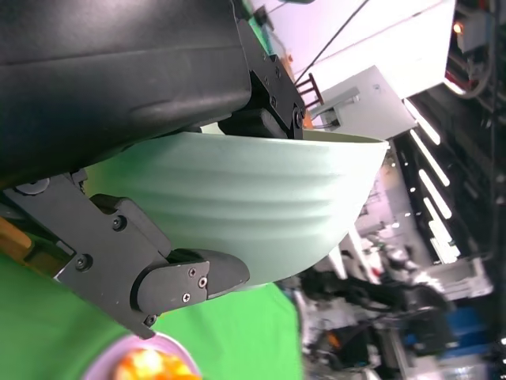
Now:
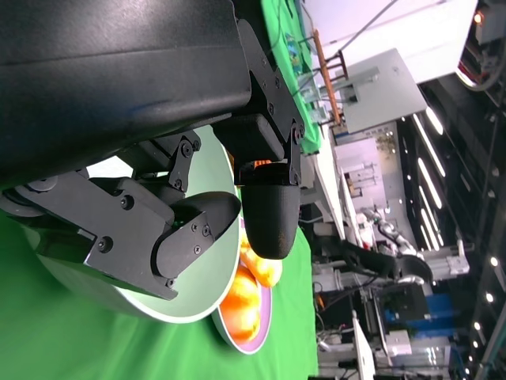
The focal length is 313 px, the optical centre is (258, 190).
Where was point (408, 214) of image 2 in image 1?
[418, 226]
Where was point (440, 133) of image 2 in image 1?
[437, 143]
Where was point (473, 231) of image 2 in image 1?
[487, 240]
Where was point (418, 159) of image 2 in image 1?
[419, 171]
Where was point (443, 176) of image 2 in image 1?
[447, 185]
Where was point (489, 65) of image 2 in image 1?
[476, 72]
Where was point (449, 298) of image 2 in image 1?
[474, 311]
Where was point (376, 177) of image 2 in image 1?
[379, 193]
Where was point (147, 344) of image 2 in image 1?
out of view
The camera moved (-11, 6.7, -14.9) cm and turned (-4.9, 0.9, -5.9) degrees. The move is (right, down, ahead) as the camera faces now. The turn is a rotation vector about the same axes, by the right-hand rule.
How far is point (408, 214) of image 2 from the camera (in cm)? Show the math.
Match in image 1: (418, 226)
Lens distortion: small
Without the rotation = (418, 226) rotated by (4.9, -0.9, 5.9) degrees = (407, 215)
Shift in x = 407 - 408 = -1 px, too small to triangulate
Depth by eye ≈ 548.4 cm
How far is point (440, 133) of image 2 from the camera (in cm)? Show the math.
Match in image 1: (437, 143)
Lens distortion: small
Without the rotation = (437, 143) rotated by (4.9, -0.9, 5.9) degrees = (438, 134)
Shift in x = 438 - 440 = -2 px, too small to triangulate
Depth by eye ≈ 541.2 cm
